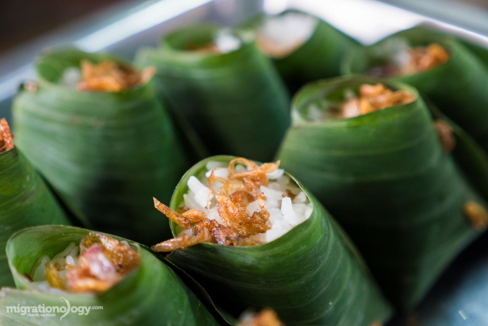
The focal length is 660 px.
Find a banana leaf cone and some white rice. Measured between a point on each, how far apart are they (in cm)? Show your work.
Banana leaf cone: pixel (286, 271), depth ≈ 19.9 cm
White rice: pixel (273, 200), depth ≈ 20.3 cm
Gap across the image ≈ 2.1 cm
Depth gap = 20.3 − 19.9 = 0.4 cm
Distance = √(gap across the image² + depth gap²) = √(2.1² + 0.4²) = 2.1 cm
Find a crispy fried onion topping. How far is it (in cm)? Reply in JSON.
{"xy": [226, 209], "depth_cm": 19.6}
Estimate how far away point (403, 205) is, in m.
0.253
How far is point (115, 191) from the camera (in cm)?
27.3
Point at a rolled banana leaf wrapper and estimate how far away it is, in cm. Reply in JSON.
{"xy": [99, 139], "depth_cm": 26.7}
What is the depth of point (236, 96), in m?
0.305
